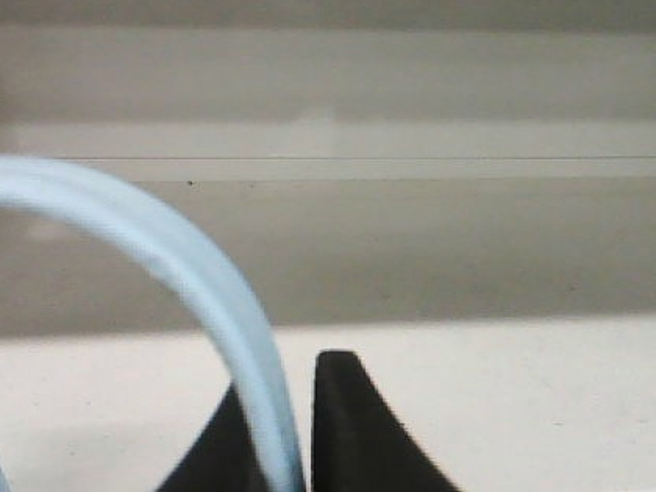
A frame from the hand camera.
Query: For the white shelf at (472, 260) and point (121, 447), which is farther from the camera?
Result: white shelf at (472, 260)
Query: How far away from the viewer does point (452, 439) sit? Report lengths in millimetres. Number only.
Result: 376
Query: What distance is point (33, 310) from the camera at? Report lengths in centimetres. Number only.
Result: 42.5
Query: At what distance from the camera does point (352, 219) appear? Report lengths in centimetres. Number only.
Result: 55.5
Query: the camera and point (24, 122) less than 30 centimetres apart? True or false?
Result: false
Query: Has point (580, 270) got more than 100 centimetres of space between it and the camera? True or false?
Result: false
